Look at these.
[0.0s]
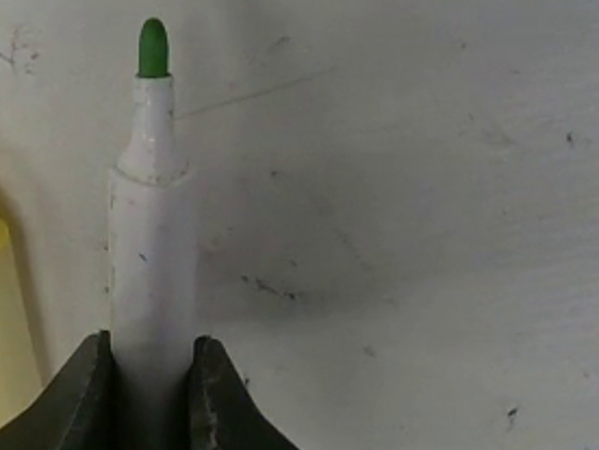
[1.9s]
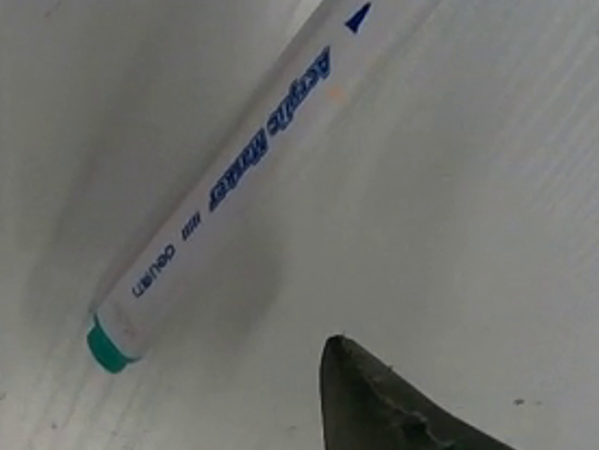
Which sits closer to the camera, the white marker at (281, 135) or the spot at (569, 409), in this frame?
white marker at (281, 135)

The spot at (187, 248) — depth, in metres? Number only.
0.157

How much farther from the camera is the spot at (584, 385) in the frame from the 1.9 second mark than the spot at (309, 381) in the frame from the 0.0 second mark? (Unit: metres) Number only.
0.036

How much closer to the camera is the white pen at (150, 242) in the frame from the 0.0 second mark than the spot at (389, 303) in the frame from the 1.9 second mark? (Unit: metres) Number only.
0.057

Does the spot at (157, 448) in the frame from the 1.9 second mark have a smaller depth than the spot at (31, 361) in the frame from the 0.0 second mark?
no

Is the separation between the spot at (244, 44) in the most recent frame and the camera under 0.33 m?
yes

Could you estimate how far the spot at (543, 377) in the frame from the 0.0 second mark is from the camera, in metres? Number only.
0.159

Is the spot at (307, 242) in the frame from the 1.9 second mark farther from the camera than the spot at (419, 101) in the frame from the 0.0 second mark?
yes

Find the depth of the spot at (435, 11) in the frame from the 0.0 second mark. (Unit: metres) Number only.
0.119

